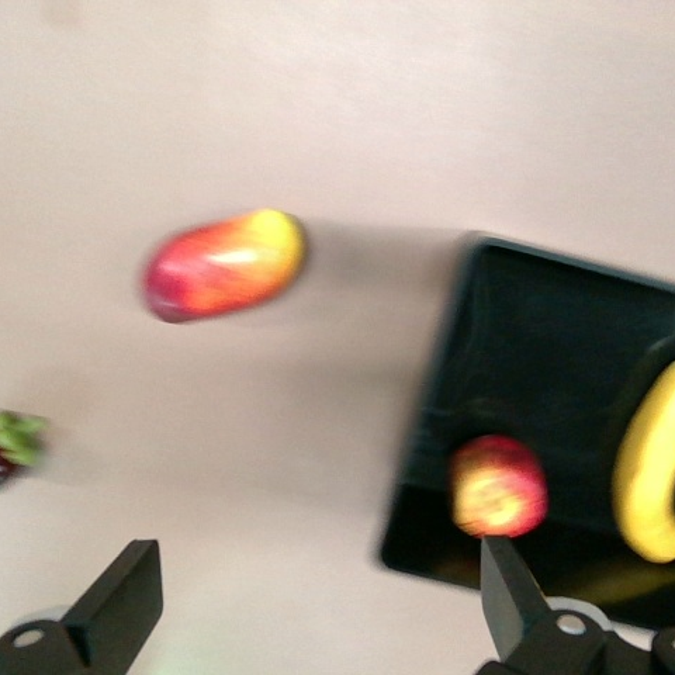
1. How much is the width of the fruit near [228, 266]?
roughly 60 millimeters
2. How long is the fruit near [228, 266] physically?
Looks like 115 millimeters.
3. The banana near [674, 411] and the fruit near [228, 266]: distance?
They're about 344 millimeters apart.
